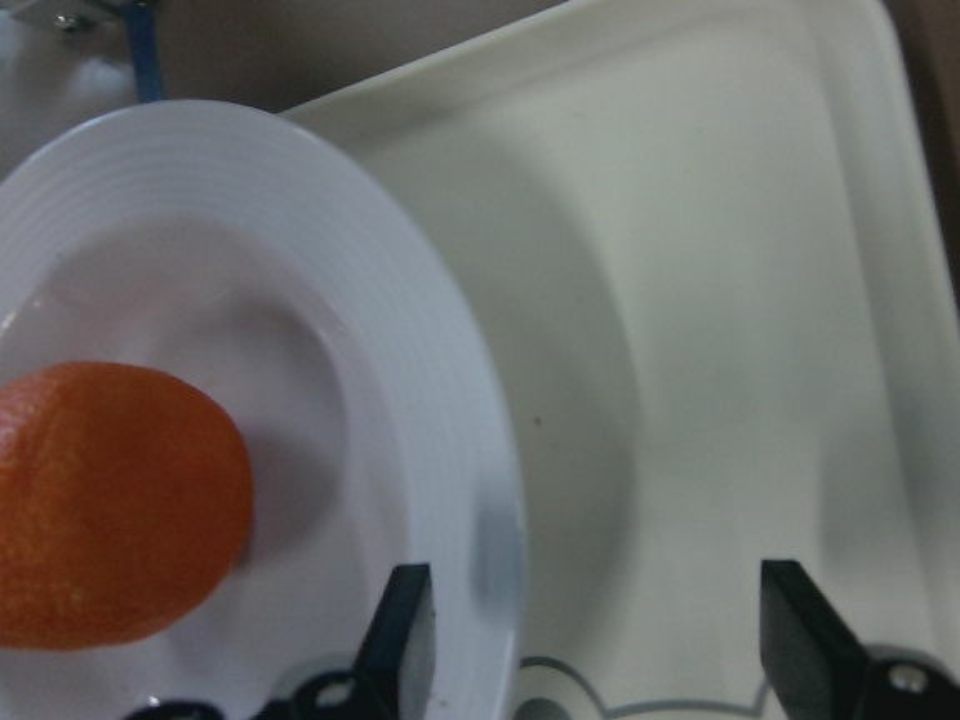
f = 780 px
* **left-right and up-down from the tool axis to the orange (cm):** left: 11.1, then up: 2.0
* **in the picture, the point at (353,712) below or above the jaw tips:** below
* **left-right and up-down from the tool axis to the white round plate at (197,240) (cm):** left: 10.5, then up: 7.3
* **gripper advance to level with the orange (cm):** 2.7
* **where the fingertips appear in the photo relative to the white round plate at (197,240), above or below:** below
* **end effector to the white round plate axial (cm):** 6.0
